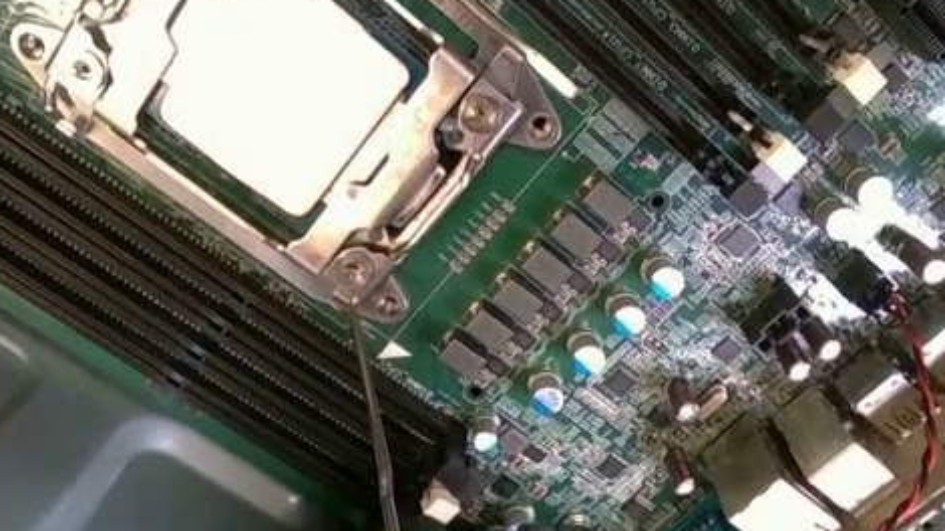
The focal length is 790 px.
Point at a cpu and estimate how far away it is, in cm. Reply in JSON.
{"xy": [280, 77], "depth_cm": 16.3}
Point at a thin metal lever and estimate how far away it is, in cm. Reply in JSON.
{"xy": [379, 447], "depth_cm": 19.4}
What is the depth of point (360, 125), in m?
0.17
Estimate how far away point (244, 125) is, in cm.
16.7
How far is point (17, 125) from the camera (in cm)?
17.2
